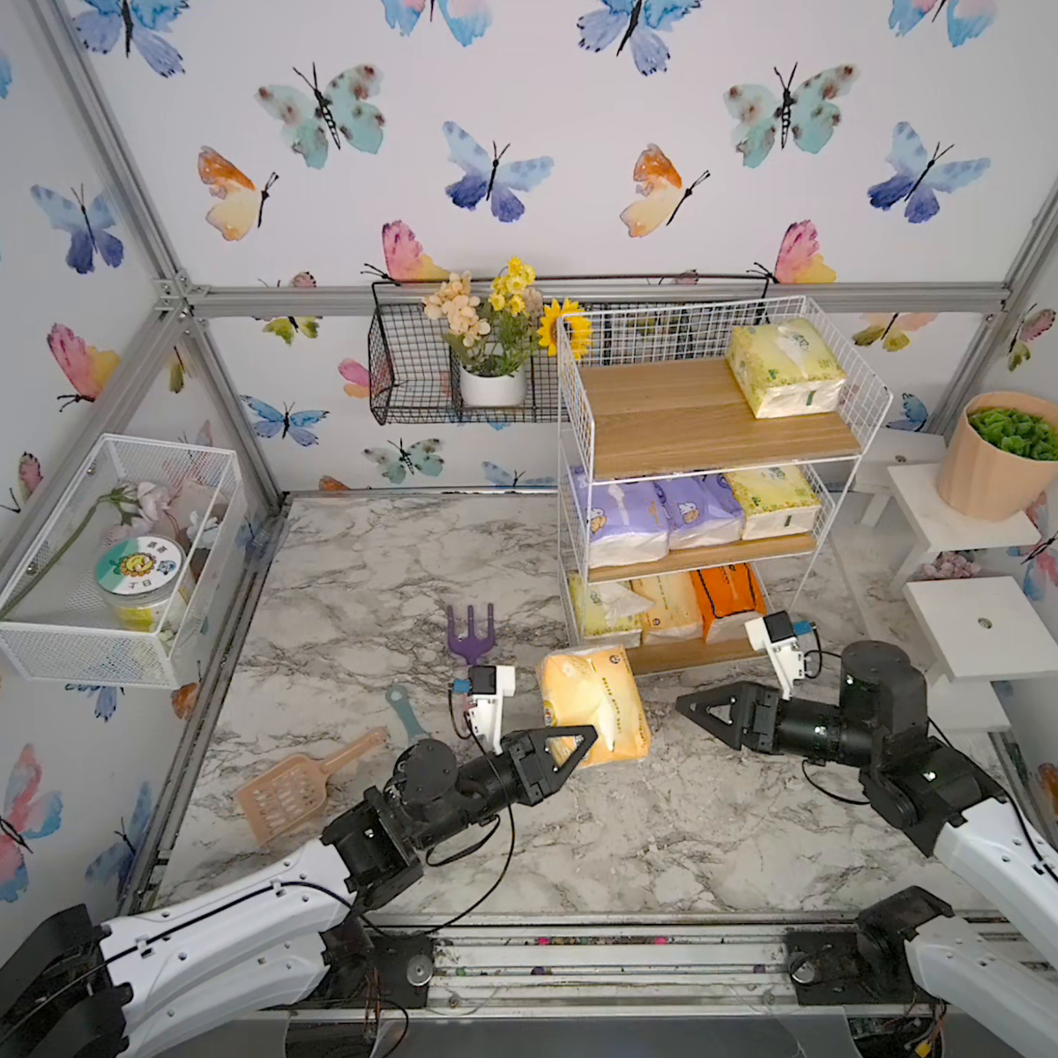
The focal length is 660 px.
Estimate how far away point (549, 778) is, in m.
0.66
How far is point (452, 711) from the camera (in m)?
0.68
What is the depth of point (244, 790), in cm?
87.4
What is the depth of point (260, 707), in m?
0.97
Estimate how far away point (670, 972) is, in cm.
76.4
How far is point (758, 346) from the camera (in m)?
0.75
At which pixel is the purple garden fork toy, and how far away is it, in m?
(472, 647), 1.029 m
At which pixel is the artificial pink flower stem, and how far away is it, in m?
(140, 506), 0.765 m
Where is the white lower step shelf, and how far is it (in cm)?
(979, 629), 86.3 cm
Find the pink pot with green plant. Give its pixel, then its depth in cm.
(1005, 448), 79.3 cm
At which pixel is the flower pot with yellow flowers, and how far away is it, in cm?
(488, 331), 86.7 cm
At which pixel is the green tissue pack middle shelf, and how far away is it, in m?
(785, 502), 0.801 m
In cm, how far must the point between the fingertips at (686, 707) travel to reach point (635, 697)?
5.8
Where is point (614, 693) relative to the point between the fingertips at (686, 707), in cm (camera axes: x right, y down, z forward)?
-8.0, -1.8, -1.6
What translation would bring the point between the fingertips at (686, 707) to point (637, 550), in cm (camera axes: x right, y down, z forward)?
-4.5, -17.1, 6.1
